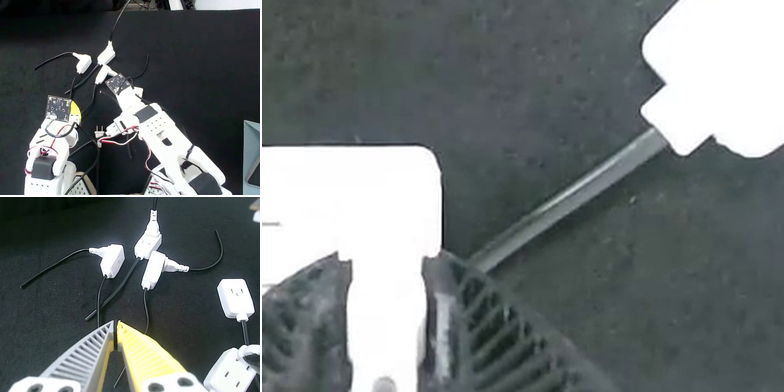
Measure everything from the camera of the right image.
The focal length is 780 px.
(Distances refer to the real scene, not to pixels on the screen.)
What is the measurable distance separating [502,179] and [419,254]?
0.04m

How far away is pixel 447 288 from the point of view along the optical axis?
4.55 inches

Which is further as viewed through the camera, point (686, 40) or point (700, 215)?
point (700, 215)

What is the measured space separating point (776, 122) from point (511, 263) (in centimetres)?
5.5

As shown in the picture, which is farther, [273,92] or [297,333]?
[273,92]

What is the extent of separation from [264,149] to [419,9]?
1.59 inches

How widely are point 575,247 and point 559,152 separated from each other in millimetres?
19

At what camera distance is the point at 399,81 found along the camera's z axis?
0.15 metres

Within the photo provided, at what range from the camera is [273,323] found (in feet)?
0.33

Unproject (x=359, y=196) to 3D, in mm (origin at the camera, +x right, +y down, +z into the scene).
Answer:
(-27, 0, 130)

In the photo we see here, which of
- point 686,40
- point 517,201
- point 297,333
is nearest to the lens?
point 297,333

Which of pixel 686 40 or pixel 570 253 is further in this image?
pixel 570 253

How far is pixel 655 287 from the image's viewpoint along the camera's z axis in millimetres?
161

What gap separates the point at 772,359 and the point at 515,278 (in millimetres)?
54

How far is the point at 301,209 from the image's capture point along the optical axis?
129 mm

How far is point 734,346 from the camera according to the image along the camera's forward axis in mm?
165

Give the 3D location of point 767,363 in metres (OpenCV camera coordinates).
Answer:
(0.049, 0.034, 0.166)

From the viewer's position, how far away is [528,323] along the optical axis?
0.355ft

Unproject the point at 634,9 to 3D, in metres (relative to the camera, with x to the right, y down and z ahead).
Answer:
(0.021, -0.035, 0.149)

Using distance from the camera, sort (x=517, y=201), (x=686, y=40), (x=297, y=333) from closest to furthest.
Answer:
(x=297, y=333) < (x=686, y=40) < (x=517, y=201)

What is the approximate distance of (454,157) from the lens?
0.499ft

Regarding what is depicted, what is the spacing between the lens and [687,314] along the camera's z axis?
0.535ft
